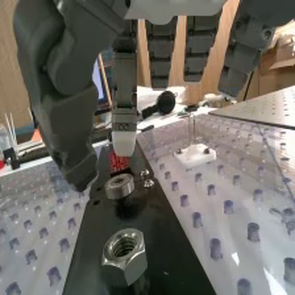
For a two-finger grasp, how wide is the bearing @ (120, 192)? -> 0.022 m
